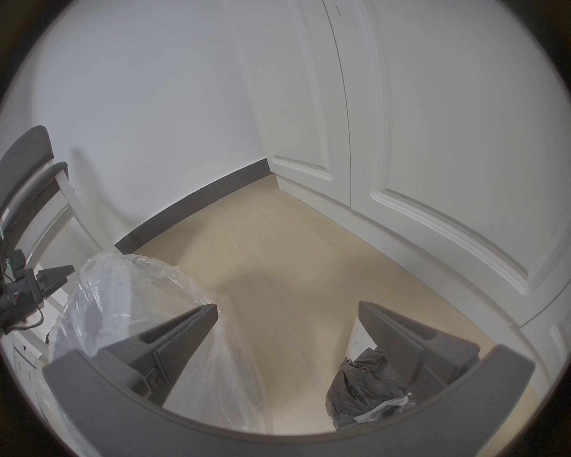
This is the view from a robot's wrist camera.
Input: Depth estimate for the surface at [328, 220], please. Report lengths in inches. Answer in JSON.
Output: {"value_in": 17.1}
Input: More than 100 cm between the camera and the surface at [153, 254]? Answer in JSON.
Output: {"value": false}
